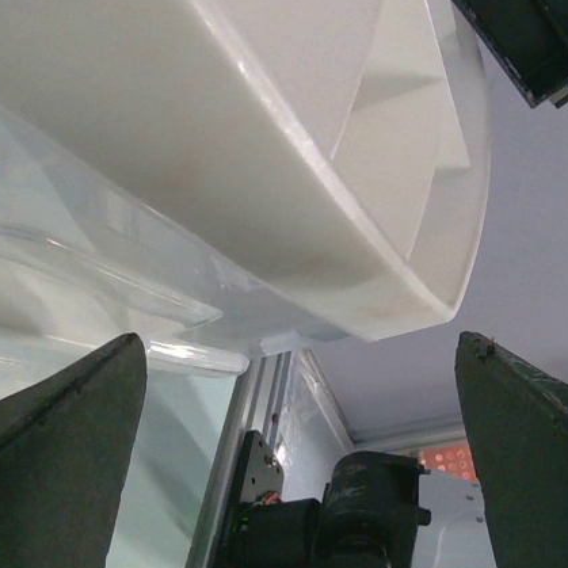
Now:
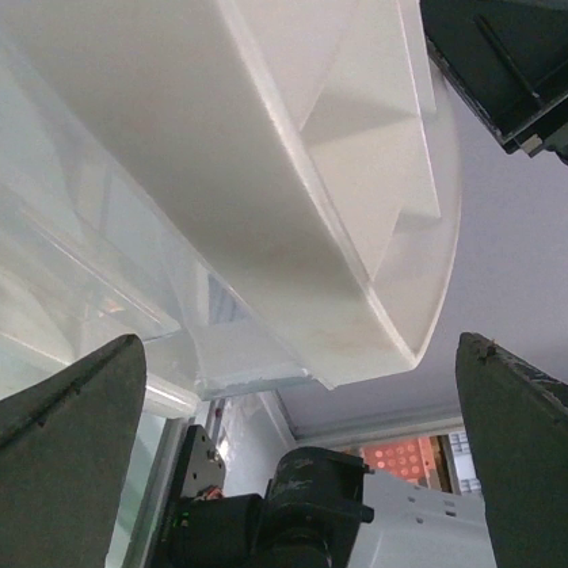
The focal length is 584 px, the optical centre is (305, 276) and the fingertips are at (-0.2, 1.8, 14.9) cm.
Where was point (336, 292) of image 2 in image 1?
[374, 280]
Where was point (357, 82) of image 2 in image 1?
[384, 60]
